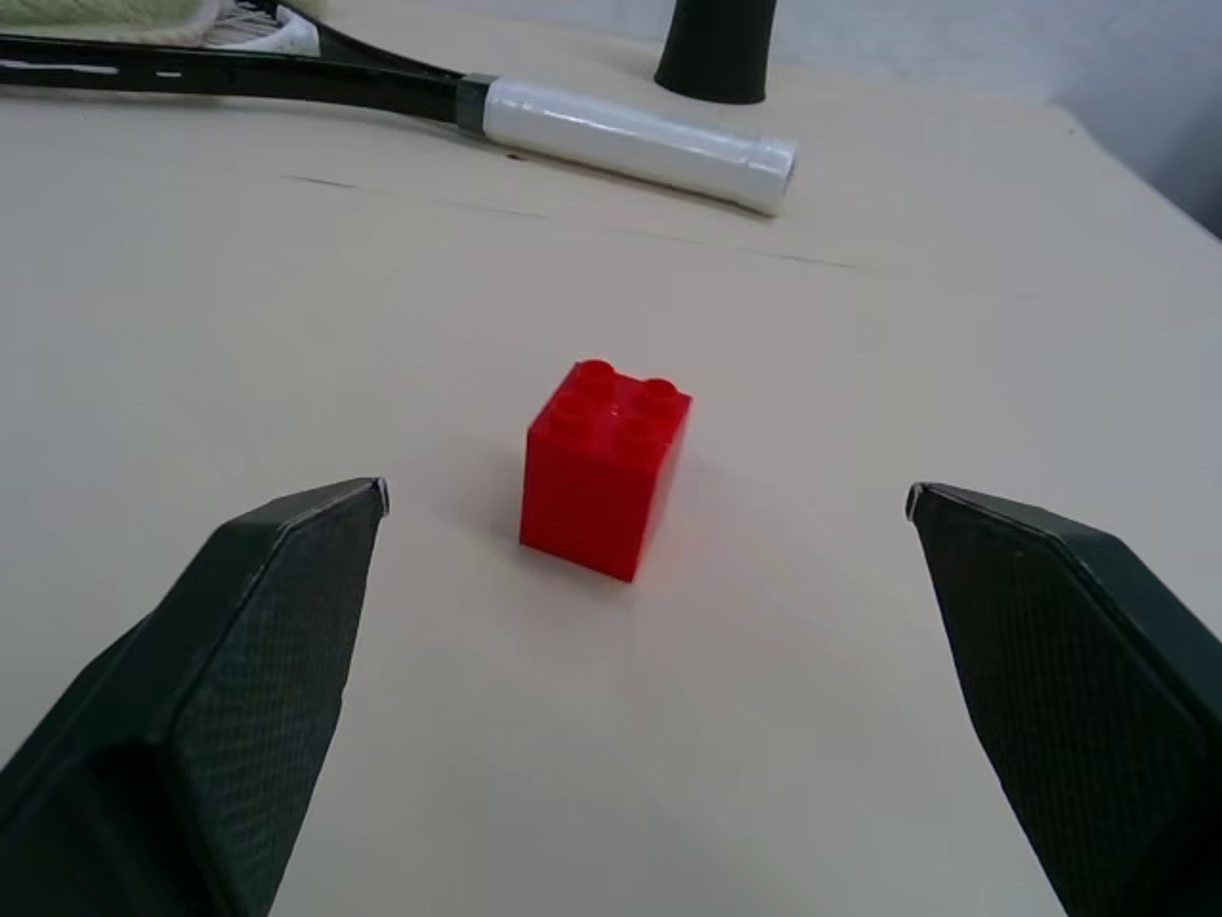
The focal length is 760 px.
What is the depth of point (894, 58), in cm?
62.4
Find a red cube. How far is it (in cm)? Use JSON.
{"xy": [602, 470], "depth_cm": 15.7}
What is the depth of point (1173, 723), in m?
0.057
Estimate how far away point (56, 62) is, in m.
0.325
